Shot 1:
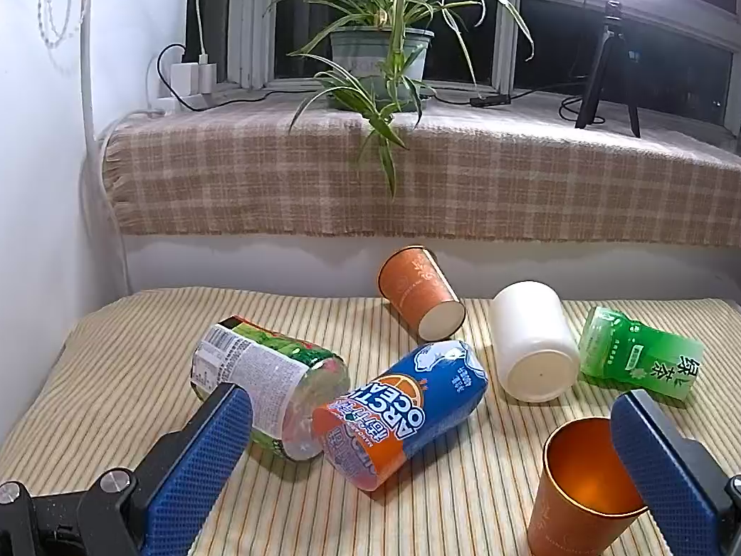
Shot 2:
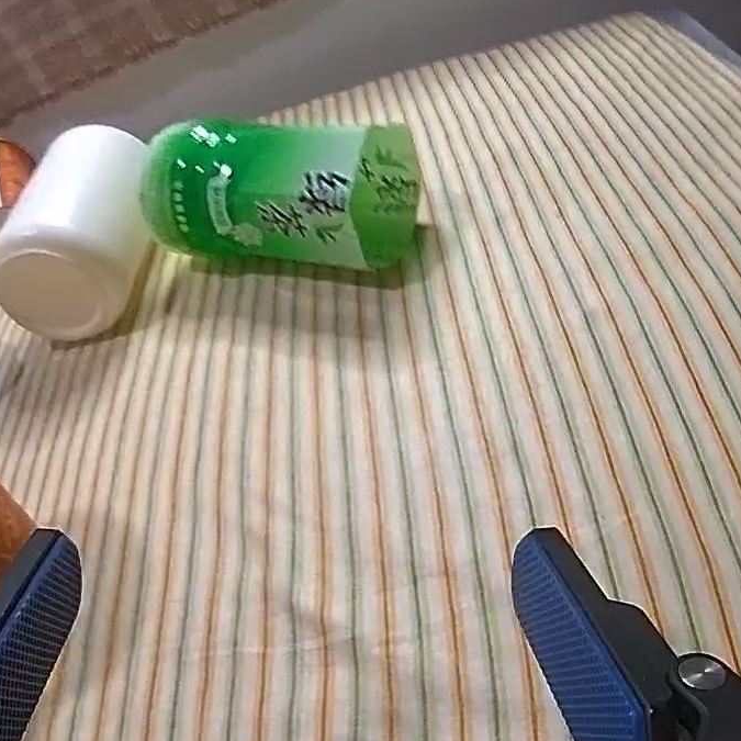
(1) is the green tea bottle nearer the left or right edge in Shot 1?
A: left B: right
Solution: B
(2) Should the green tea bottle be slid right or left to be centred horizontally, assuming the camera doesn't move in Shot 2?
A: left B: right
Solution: B
